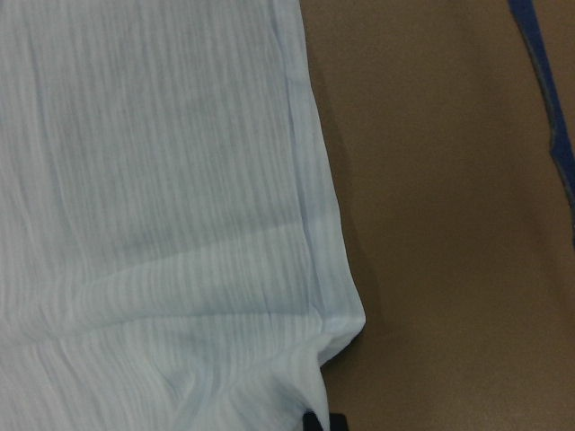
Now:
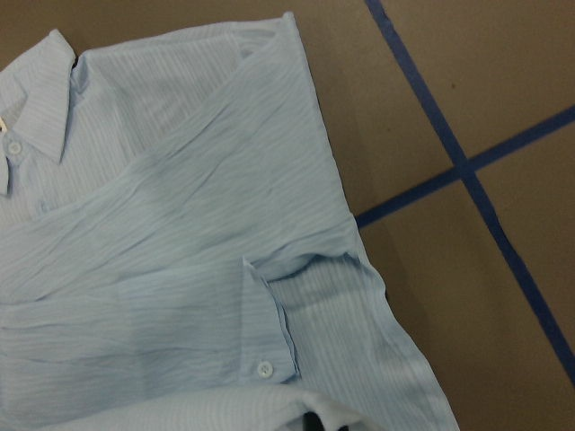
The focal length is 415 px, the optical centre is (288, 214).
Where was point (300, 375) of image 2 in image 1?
out of view
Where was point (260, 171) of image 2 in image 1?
out of view
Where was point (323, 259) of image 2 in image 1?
out of view
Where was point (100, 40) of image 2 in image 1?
out of view
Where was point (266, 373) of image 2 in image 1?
out of view
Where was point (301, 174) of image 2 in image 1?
out of view
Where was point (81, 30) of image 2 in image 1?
out of view
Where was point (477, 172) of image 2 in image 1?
out of view
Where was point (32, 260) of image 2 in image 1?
out of view
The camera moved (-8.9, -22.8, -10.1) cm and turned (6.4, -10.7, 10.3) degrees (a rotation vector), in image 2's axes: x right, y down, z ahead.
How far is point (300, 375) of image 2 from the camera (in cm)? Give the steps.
Same point in image 1: out of view, so can't triangulate
Depth by eye ~ 32.6 cm
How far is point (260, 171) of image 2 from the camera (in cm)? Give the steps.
Same point in image 1: out of view, so can't triangulate
Depth by eye ~ 34.1 cm
